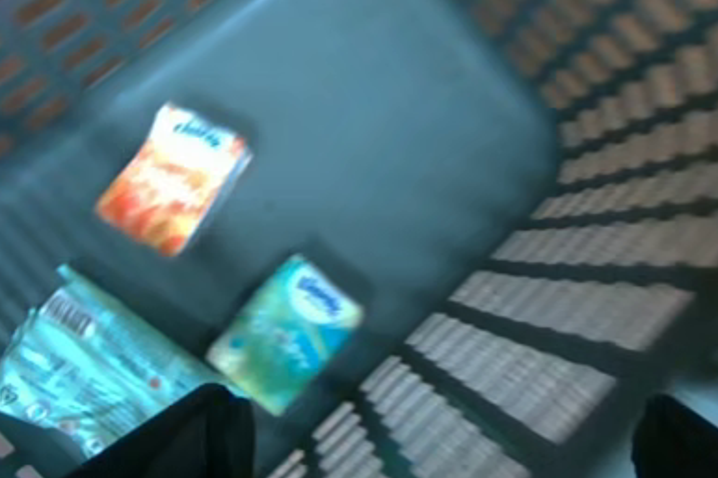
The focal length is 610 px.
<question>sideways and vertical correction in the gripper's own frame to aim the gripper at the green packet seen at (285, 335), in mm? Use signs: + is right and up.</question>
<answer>[-85, -139]</answer>
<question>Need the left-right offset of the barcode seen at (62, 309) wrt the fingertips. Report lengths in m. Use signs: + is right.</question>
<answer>-0.204</answer>
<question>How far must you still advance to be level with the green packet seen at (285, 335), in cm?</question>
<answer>19.8</answer>
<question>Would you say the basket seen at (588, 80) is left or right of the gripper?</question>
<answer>right</answer>
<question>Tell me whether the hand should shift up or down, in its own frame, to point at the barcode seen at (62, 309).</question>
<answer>down</answer>
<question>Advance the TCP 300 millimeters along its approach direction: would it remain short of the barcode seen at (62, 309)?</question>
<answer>no</answer>
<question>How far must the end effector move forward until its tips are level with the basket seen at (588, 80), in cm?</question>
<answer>27.8</answer>
